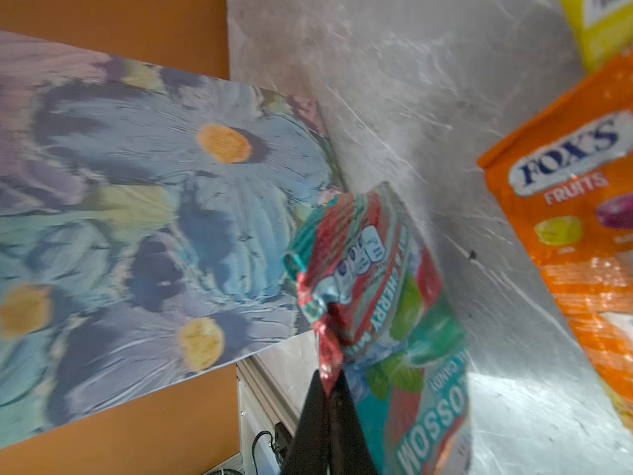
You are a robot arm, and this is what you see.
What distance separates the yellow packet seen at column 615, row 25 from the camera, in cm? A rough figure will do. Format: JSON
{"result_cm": 9}

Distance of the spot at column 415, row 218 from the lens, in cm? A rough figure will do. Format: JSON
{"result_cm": 20}

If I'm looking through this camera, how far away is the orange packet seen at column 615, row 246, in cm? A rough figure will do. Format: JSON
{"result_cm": 9}

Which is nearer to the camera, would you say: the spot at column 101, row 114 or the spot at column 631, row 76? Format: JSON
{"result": "spot at column 631, row 76"}

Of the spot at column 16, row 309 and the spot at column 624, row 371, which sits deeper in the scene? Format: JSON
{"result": "spot at column 16, row 309"}

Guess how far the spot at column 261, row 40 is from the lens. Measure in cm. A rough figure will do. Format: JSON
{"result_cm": 38}

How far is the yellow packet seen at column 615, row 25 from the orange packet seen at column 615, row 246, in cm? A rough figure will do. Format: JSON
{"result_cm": 7}

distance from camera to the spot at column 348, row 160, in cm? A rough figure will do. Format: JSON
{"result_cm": 25}

